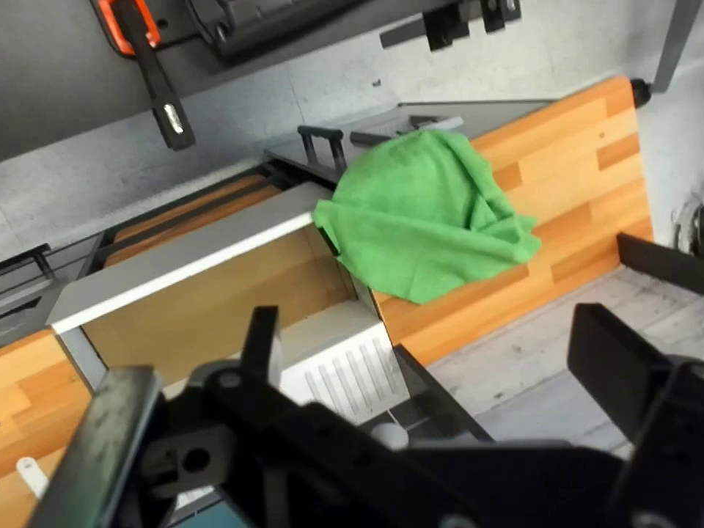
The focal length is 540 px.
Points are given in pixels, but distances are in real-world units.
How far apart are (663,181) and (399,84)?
2.481 feet

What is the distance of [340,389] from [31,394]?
13.20 inches

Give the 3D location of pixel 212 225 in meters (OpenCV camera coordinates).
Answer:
(-0.180, -0.050, 0.686)

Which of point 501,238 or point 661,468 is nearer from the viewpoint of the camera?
point 661,468

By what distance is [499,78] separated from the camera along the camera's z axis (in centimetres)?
122.4

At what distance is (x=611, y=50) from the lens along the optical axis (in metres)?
1.291

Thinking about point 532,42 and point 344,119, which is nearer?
point 344,119

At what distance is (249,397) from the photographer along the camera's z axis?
107 millimetres

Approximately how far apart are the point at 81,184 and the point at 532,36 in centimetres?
101.2

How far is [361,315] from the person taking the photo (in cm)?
68.6

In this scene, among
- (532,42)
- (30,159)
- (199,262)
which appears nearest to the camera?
(199,262)

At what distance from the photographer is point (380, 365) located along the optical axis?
66.5 centimetres

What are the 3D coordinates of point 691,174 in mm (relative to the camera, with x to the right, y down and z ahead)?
(879, -231, 1424)

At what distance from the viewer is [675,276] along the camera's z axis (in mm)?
662

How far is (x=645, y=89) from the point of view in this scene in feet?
4.174

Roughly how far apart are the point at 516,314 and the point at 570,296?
77 mm

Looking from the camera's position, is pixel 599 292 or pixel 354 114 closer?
pixel 599 292

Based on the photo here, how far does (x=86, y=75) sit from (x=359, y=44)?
2.711 ft

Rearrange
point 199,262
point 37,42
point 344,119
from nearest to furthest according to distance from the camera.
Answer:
point 37,42
point 199,262
point 344,119

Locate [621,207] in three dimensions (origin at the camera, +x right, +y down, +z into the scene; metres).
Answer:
(0.348, -0.073, 0.706)

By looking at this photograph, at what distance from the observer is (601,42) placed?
1278 mm

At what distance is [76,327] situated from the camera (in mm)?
609

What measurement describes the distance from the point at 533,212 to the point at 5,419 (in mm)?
629
